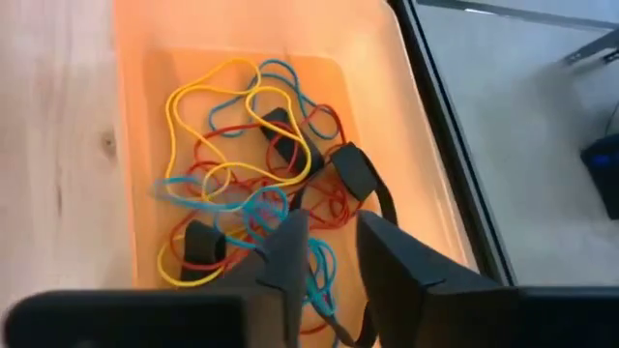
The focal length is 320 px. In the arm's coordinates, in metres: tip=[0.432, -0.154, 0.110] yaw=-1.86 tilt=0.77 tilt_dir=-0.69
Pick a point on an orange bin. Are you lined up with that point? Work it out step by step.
Orange bin: pixel (336, 38)
Where the gripper would land if lowered straight down: (262, 254)
Offset right in the image ≈ 0.048 m
Offset up in the image ≈ 0.176 m
Image right, in the arm's axes = (cos(yaw), sin(yaw)) = (cos(-1.86), sin(-1.86)) = (-0.285, -0.958)
Image up, in the arm's axes = (-sin(yaw), cos(yaw)) = (0.958, -0.285)
Move = offset right × image right + offset up × image up = 0.048 × (-0.285, -0.958) + 0.176 × (0.958, -0.285) = (0.155, -0.096) m
Goal = tip + move = (0.432, -0.154) + (0.155, -0.096) = (0.587, -0.250) m
Distance to move = √(0.155² + (-0.096)²) = 0.182 m
Lined up (within 0.02 m)? 0.182 ≥ 0.02, so no
